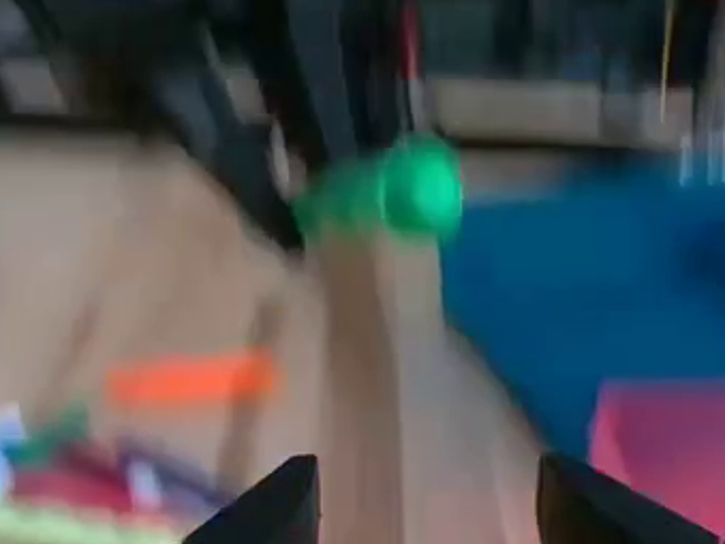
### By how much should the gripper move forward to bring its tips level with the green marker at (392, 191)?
1.6 inches more.

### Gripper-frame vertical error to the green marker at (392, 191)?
Go 1.5 inches up.

